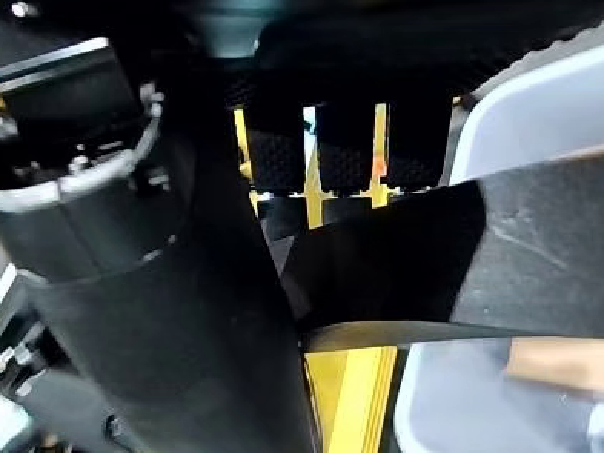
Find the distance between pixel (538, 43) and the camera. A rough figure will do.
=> 3 in.
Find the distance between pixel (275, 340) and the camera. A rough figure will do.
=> 3 in.
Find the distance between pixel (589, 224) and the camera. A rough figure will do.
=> 3 in.
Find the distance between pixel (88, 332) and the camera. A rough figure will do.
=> 3 in.
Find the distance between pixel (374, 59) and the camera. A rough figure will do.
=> 3 in.
